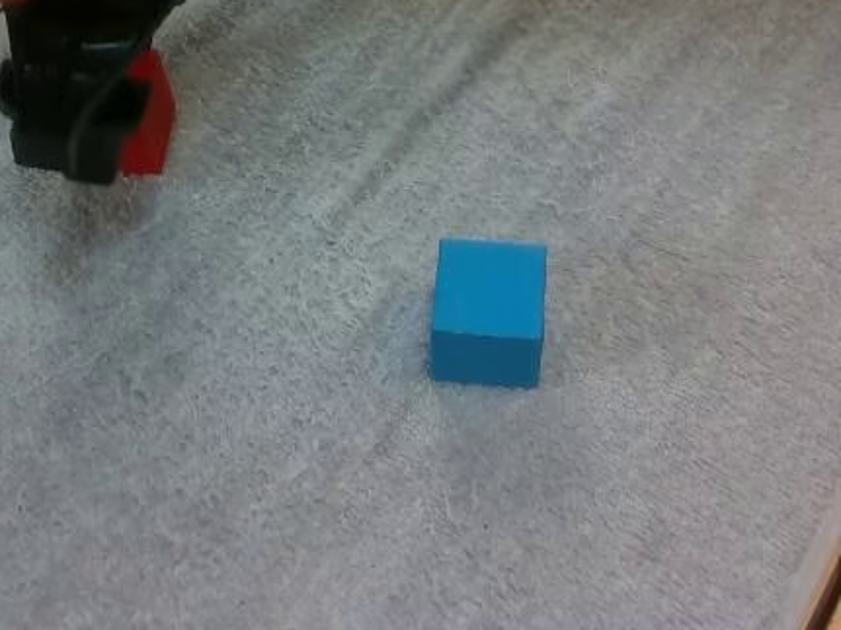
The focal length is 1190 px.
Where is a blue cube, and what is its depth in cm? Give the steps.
Location: (490, 311)
Endpoints: (482, 385), (495, 241)
Size in pixels = √((495 - 482)² + (385 - 241)²) = 145 px
Actual size ≈ 5.4 cm
Depth = focal length · actual size / size in pixels = 1190 · 5.4 / 145 = 44.3 cm
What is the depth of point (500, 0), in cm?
55.7
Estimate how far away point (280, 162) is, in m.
0.519
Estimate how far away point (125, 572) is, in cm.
42.5
